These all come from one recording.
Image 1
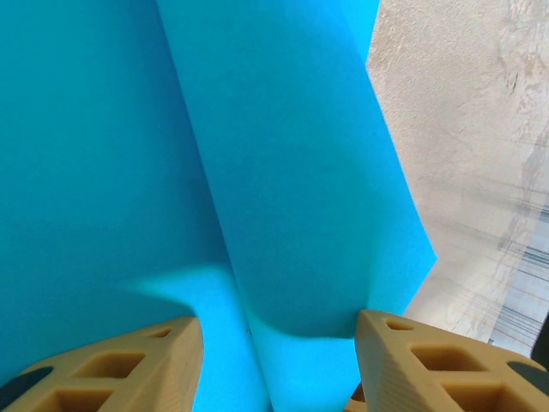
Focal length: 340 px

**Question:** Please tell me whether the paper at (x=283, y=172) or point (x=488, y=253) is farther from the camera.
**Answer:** point (x=488, y=253)

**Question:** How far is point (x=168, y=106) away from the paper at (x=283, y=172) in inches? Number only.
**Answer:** 1.2

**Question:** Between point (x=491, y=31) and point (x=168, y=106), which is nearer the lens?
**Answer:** point (x=168, y=106)

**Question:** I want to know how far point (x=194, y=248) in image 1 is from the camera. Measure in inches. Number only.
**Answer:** 3.2

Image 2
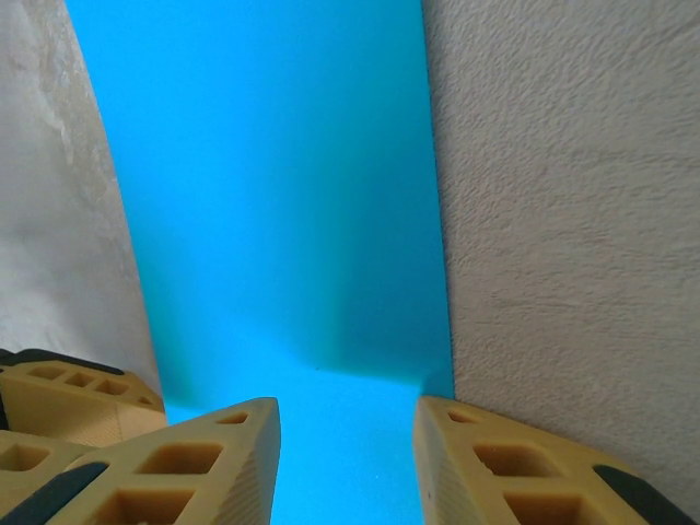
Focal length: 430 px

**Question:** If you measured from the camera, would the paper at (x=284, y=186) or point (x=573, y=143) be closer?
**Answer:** point (x=573, y=143)

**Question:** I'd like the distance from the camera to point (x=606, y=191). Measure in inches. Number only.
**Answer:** 2.3

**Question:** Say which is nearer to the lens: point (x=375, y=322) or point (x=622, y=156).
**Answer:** point (x=622, y=156)

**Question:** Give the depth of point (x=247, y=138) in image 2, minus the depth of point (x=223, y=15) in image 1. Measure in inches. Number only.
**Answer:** 1.2

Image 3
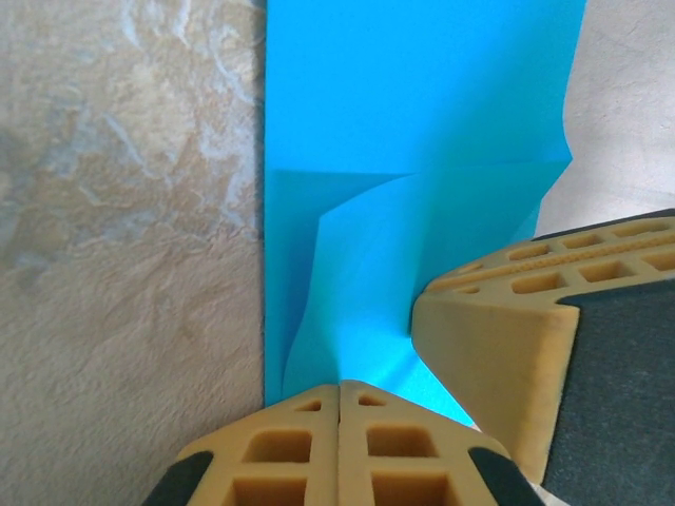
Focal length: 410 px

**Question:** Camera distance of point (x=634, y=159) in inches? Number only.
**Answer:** 6.6

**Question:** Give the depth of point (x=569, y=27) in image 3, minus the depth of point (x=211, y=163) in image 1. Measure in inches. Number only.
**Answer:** 1.3

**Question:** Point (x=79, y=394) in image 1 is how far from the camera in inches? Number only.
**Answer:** 2.3

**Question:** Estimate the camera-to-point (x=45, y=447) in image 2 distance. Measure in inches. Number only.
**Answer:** 4.5

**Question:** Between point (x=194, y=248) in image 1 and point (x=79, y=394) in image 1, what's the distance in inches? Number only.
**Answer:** 1.4

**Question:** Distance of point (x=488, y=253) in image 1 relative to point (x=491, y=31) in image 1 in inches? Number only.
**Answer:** 9.7

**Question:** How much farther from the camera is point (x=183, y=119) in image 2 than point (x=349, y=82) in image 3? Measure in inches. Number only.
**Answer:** 1.4

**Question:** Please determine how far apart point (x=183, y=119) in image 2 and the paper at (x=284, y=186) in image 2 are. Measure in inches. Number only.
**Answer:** 1.4

